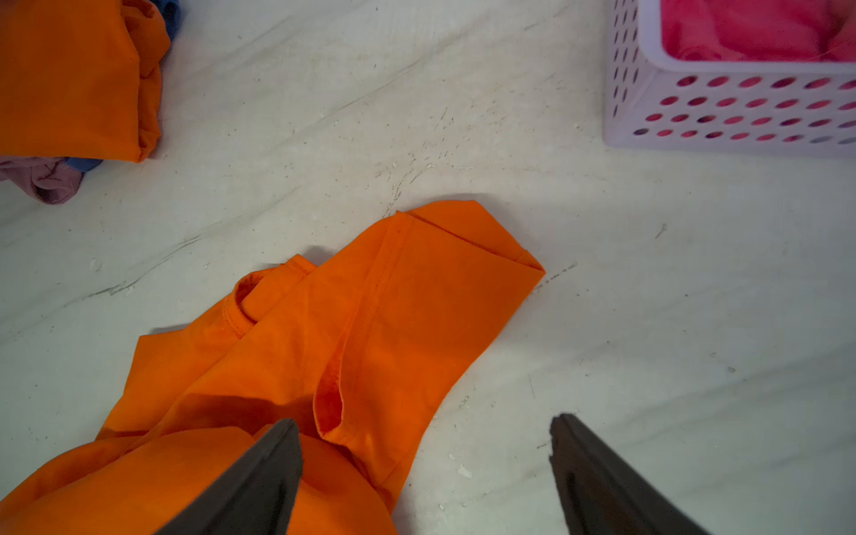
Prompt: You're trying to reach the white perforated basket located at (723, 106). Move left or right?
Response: right

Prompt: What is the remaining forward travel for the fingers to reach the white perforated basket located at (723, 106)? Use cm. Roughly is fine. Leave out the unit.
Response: 13

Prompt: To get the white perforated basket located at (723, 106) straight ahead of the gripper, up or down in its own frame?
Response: up

